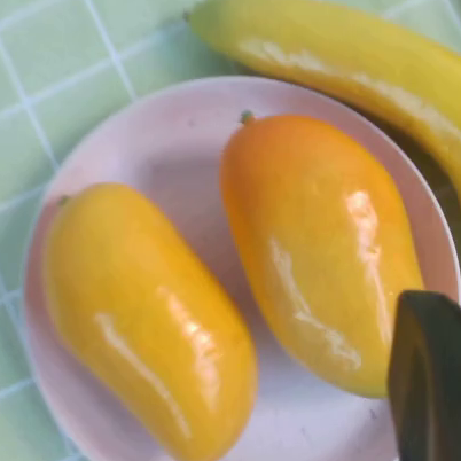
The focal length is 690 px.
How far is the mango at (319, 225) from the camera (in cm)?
25.0
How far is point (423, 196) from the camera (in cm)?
27.5
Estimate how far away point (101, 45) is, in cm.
32.4
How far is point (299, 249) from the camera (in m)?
0.25
